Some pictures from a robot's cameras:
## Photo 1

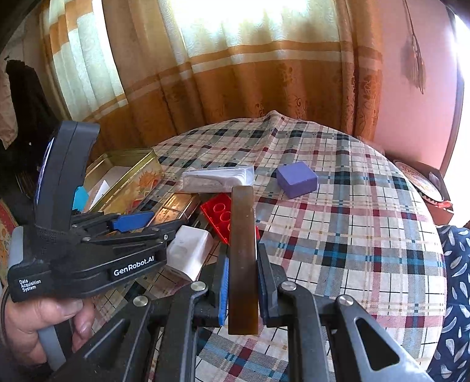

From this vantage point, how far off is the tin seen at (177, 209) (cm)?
Around 21.2 cm.
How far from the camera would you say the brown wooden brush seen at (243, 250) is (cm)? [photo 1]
About 10.6 cm.
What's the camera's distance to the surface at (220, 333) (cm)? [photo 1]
The camera is 11.3 cm from the surface at (220, 333).
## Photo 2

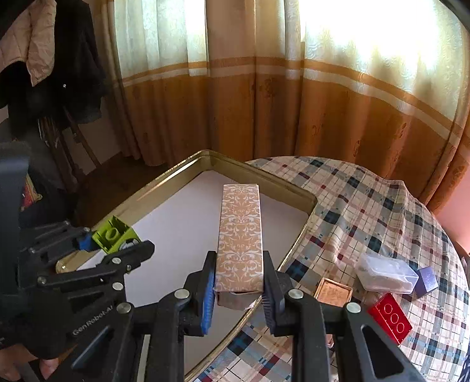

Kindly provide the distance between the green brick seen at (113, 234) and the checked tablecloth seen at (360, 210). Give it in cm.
Close to 34.1 cm.
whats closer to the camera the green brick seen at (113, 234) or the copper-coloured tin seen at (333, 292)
The green brick.
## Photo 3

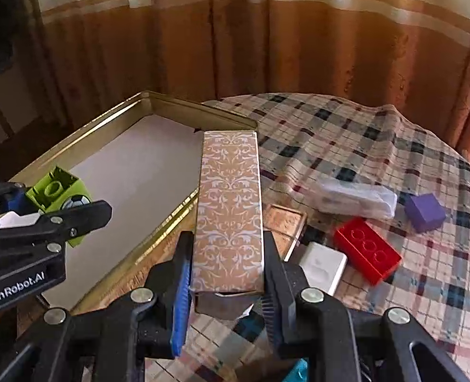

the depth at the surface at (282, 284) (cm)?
Around 8.6 cm.
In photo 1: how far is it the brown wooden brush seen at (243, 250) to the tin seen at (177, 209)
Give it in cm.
I get 12.8 cm.
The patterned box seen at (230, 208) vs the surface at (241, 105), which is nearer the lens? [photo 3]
The patterned box seen at (230, 208) is closer to the camera.
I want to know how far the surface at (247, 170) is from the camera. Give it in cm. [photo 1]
20.7 cm from the camera.
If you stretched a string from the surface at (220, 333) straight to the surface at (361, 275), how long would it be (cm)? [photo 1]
Just about 12.1 cm.
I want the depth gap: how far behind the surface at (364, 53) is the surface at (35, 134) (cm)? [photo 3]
88.7 cm behind.
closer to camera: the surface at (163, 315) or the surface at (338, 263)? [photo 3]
The surface at (163, 315), I think.
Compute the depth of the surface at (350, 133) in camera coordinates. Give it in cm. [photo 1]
49.9 cm or so.
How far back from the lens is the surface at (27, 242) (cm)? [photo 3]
About 11.6 cm.
